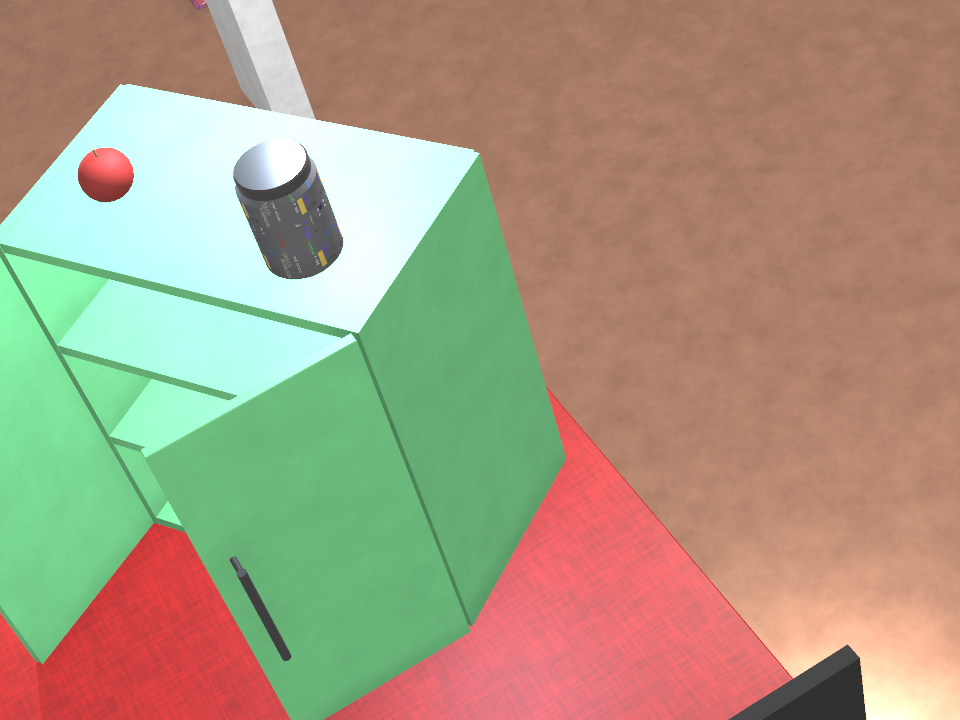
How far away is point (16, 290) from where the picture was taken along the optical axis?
206.9 centimetres

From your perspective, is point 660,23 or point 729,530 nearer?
point 729,530

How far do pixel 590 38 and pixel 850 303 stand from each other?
968 millimetres

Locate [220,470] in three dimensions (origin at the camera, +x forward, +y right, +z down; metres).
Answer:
(1.811, -0.259, 0.110)

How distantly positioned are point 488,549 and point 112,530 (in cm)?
50.5

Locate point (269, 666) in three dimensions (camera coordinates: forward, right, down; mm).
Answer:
(2034, -236, 343)

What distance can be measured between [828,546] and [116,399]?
3.985ft

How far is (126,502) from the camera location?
92.17 inches

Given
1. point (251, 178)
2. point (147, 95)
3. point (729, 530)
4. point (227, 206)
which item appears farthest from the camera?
point (729, 530)

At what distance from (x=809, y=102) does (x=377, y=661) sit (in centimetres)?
186.4

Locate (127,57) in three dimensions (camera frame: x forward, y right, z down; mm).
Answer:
(4176, -811, -696)

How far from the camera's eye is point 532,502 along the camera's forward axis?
2.266 meters

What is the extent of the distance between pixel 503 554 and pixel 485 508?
9.9 cm

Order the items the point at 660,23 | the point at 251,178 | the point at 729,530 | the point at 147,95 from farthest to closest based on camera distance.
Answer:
1. the point at 660,23
2. the point at 729,530
3. the point at 147,95
4. the point at 251,178

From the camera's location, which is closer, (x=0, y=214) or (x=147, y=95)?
(x=147, y=95)

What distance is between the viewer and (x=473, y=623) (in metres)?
2.191

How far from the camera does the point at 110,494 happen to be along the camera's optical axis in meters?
2.309

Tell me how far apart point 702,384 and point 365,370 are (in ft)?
4.702

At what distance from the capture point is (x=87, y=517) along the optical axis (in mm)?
2283

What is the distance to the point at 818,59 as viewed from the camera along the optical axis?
12.028 ft

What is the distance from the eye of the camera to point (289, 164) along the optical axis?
1796mm

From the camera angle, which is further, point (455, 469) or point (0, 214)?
point (0, 214)

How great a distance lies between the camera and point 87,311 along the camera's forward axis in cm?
216.7
